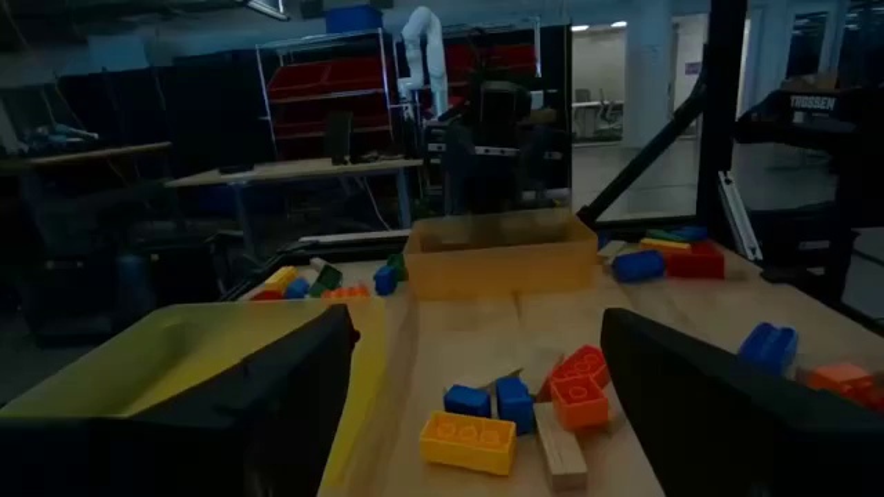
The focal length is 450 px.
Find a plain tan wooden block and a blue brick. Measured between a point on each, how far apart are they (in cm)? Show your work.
Plain tan wooden block: pixel (562, 454), depth ≈ 30.3 cm
Blue brick: pixel (467, 401), depth ≈ 34.3 cm
Difference in the image plane ≈ 6.7 cm
Depth difference = 34.3 - 30.3 = 4.0 cm
Straight-line distance = √(difference in the image plane² + depth difference²) = √(6.7² + 4.0²) = 7.8 cm
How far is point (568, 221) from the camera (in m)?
0.728
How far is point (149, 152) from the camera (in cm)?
357.4
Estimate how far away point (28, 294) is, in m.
2.513
